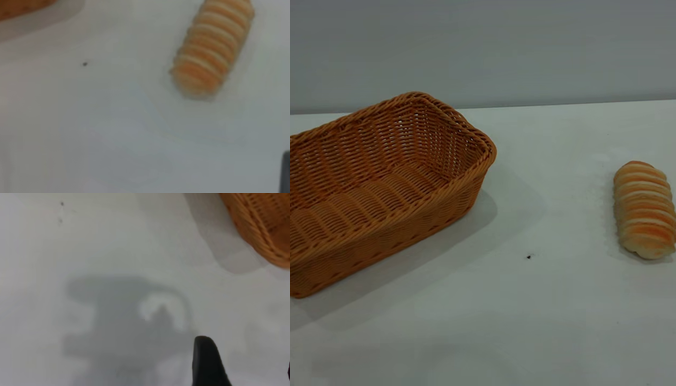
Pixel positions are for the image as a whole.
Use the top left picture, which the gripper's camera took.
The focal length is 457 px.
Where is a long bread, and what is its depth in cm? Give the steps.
Position in the image: (214, 42)
Edge pixels: (187, 31), (238, 55)
Size in pixels = √((238 − 187)² + (55 − 31)²) = 56 px
Real size ≈ 6.2 cm
Distance = focal length × real size / size in pixels = 457 × 6.2 / 56 = 50.6 cm
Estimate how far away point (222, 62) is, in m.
0.49
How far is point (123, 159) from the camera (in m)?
0.47
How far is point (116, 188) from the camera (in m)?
0.46
